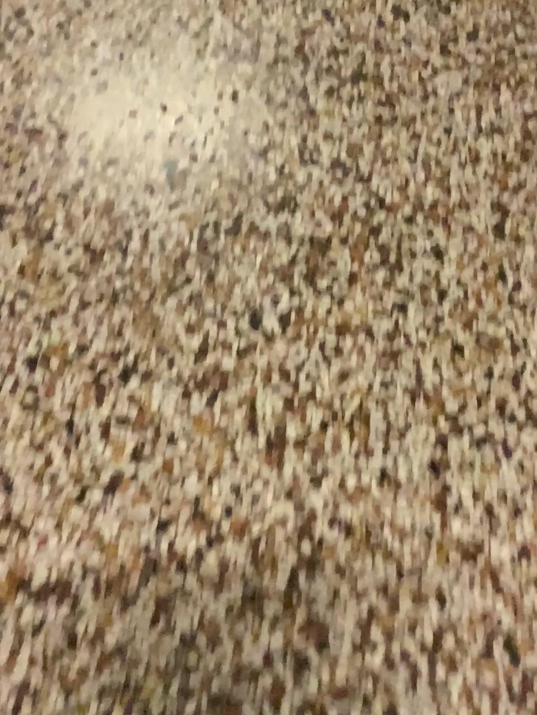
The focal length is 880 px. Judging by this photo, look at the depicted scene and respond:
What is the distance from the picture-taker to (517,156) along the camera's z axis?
4.74 ft

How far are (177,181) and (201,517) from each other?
558mm

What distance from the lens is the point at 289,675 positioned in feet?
3.46

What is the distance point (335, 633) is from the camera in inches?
42.4

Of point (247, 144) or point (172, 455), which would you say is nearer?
point (172, 455)

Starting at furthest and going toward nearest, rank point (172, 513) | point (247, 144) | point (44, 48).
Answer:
1. point (44, 48)
2. point (247, 144)
3. point (172, 513)

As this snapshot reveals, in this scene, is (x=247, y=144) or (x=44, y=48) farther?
(x=44, y=48)

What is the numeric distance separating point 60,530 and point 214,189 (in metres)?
0.58

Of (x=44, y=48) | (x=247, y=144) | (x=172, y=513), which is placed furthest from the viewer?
(x=44, y=48)

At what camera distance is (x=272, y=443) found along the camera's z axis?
1197mm

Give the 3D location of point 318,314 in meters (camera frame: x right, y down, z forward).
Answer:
(0.07, -0.06, 1.29)

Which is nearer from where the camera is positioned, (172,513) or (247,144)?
(172,513)

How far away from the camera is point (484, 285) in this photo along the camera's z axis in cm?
132

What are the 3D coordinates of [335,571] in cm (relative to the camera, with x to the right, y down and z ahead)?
(8, 27, 111)

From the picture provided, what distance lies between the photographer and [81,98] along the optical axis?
1499mm

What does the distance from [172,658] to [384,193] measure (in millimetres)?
767

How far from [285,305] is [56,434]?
370mm

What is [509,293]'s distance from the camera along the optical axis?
1.31 metres

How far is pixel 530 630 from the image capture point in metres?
1.08

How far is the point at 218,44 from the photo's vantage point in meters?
1.57

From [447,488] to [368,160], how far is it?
57cm

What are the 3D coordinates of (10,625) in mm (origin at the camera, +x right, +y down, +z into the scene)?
(-308, 321, 1082)

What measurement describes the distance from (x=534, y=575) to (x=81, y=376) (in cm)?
66
